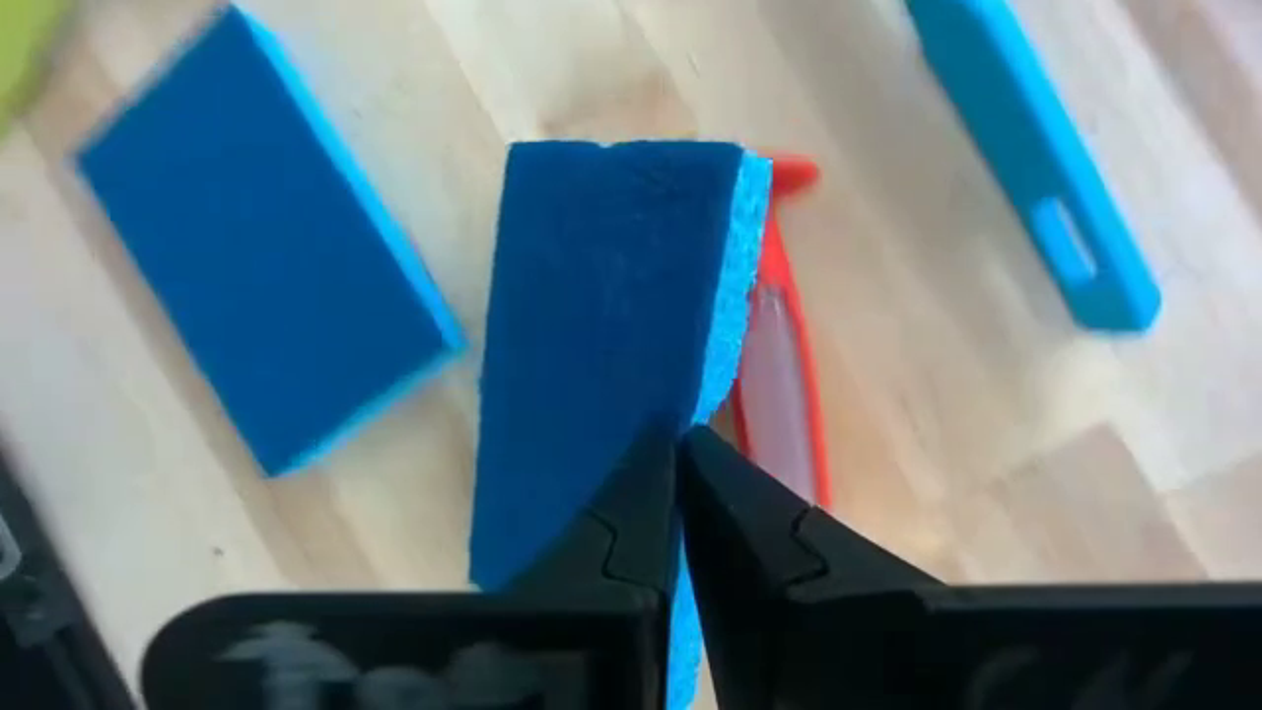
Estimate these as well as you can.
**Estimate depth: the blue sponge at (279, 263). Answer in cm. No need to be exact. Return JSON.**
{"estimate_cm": 16}

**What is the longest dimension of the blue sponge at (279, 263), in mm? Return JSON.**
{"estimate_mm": 104}

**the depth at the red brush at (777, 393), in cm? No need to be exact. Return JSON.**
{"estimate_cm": 15}

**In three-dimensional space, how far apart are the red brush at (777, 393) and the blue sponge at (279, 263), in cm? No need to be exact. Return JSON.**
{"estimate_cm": 13}

